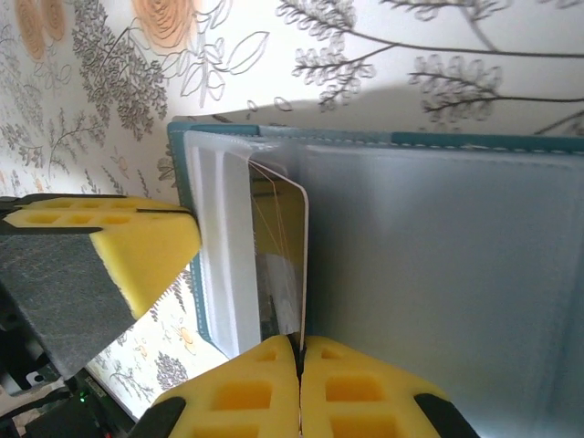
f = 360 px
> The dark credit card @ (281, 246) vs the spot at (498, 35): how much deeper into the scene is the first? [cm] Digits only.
3.2
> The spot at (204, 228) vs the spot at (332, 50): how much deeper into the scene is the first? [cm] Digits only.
5.3
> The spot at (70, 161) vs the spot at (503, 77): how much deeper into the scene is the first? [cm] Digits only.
17.0
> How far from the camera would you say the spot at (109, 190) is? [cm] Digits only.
20.9
